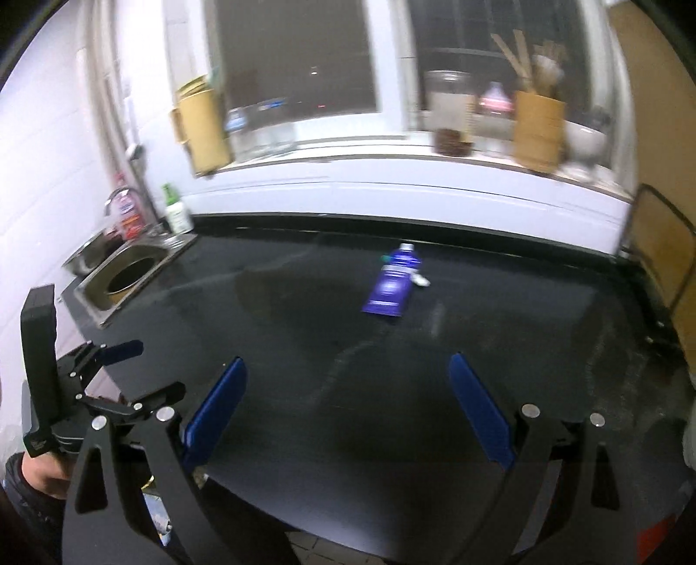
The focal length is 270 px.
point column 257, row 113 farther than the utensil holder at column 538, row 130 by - 0.230 meters
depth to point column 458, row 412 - 0.255 meters
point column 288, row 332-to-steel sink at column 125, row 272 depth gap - 0.340 meters
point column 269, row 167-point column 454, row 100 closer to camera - Point column 454, row 100
